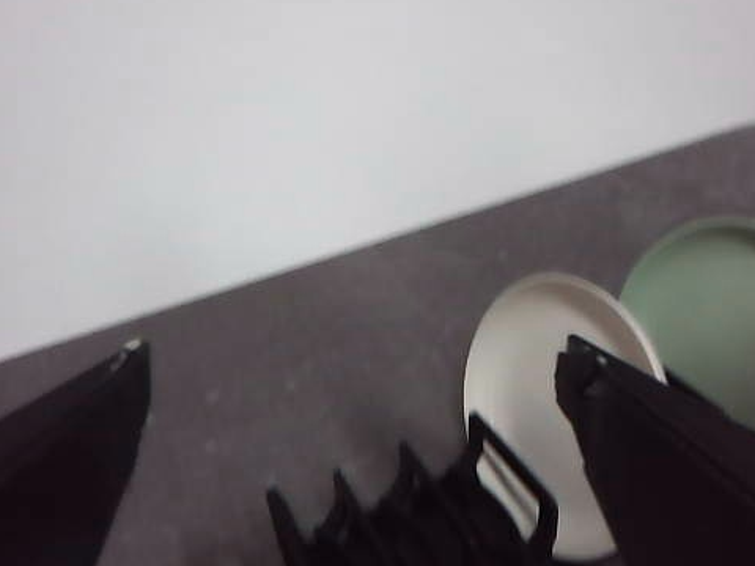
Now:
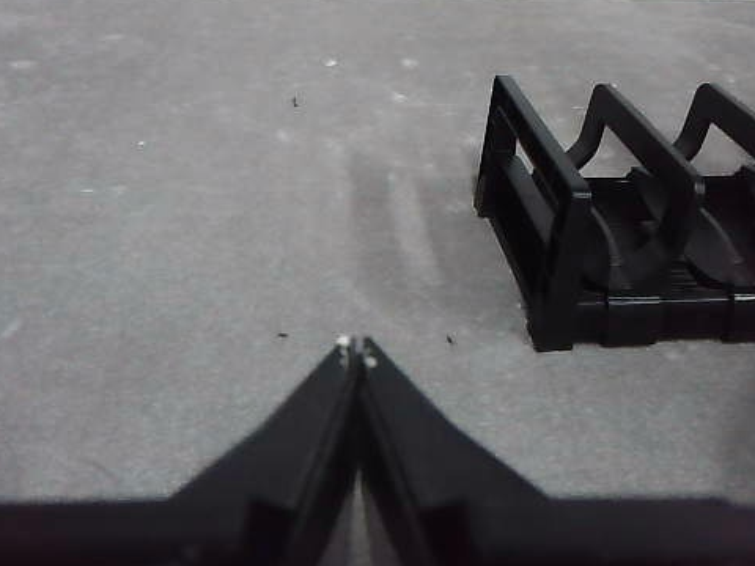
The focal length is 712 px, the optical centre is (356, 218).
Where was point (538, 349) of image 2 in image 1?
out of view
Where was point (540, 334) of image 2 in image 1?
out of view
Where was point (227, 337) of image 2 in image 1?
out of view
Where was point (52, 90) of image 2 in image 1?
out of view
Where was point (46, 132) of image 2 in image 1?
out of view
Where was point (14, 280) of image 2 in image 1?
out of view
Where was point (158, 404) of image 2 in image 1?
out of view
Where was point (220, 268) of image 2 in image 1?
out of view
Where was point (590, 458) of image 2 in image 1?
out of view
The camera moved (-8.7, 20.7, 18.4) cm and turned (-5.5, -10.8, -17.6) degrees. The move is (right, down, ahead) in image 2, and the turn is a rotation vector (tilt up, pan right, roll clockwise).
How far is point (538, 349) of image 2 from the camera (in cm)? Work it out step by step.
Same point in image 1: out of view, so can't triangulate
Estimated depth ≈ 30.4 cm
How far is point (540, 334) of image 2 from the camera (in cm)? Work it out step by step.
Same point in image 1: out of view, so can't triangulate
Estimated depth ≈ 30.1 cm
